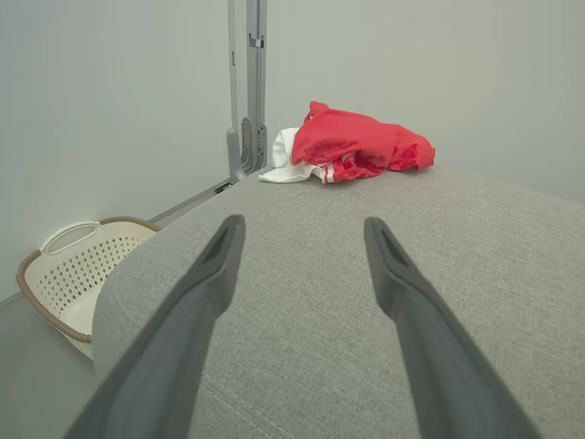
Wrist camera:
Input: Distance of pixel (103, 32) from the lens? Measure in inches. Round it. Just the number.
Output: 21
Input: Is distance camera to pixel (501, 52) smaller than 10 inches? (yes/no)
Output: No.
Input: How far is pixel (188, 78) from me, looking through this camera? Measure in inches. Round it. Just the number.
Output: 28
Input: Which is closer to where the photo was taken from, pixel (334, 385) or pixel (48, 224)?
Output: pixel (334, 385)
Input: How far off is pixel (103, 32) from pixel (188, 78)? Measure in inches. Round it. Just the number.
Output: 8
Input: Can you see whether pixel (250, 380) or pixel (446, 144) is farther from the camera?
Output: pixel (446, 144)
